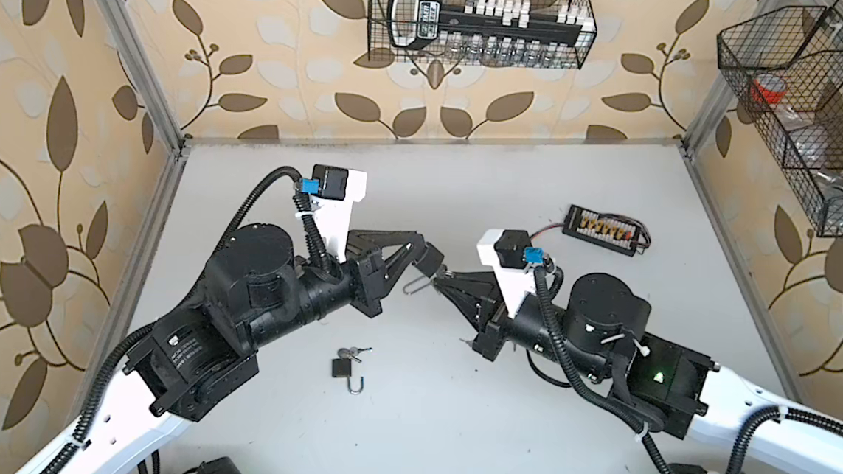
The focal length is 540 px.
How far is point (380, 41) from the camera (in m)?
0.93
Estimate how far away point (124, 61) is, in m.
1.07
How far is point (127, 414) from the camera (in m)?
0.43
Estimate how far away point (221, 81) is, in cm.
114.5
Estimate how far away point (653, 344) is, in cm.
54.5
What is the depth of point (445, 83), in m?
1.15
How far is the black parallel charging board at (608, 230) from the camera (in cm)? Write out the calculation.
Edges: (565, 216), (650, 244)
Actual span ≈ 16.8 cm
Span in pixels = √((650 − 565)² + (244 − 216)²) = 89 px
Depth = focal length × actual span ÷ span in pixels = 540 × 16.8 ÷ 89 = 101.9 cm
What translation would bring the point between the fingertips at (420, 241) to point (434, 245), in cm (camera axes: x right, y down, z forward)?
1.5, 0.5, 1.0
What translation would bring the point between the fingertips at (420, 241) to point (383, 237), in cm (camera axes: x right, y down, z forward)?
-4.0, -0.7, -3.5
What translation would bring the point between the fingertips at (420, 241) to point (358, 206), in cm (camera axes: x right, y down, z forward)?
-6.4, -4.0, -6.2
